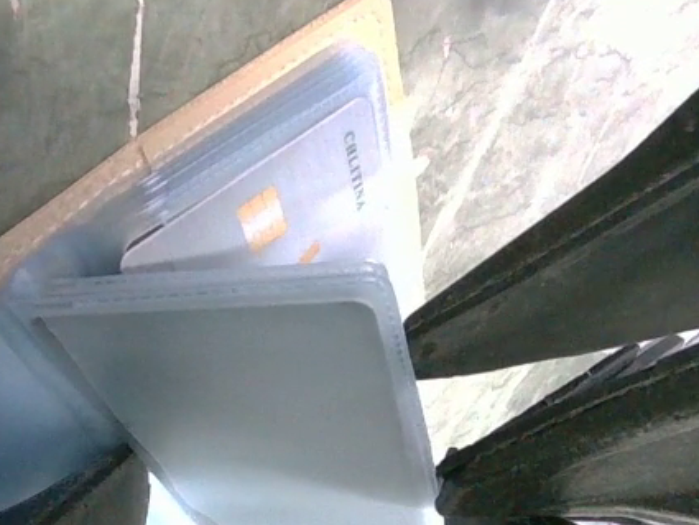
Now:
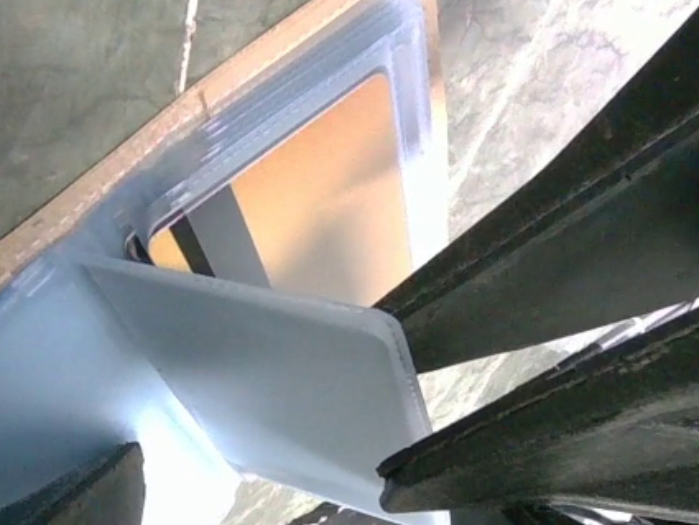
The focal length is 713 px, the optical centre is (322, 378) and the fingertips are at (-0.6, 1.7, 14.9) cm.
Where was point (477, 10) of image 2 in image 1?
[455, 41]
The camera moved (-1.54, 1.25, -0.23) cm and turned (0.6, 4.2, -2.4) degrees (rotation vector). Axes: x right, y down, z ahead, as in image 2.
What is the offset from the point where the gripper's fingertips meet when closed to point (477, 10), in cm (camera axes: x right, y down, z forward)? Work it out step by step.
In image 1: (455, 41)
Lens distortion: small
With the camera's turn undone = (455, 41) rotated by (-0.6, -4.2, 2.4) degrees = (415, 59)
Shift in x = 415 - 477 = -62 px
Pixels from centre = 415 - 322 = 93 px
Depth = (focal length * move right - pixels from centre * move ahead) / shift = (713 * (-1.54) - 93 * (-0.23)) / (-62) = (-1098.02 - (-21.39)) / (-62) = -1076.63 / (-62) = 17.4 cm
Right of the camera = (x - centre x) * depth / focal length = (477 - 322) * 17.4 / 713 = 3.8 cm
Down from the camera = (y - centre y) * depth / focal length = (10 - 378) * 17.4 / 713 = -9.0 cm
Offset = (right, down, depth) - fingertips = (3.8, -9.0, 17.4) - (-0.6, 1.7, 14.9) = (4.4, -10.7, 2.5) cm
If I closed now, would that point be between the fingertips? no
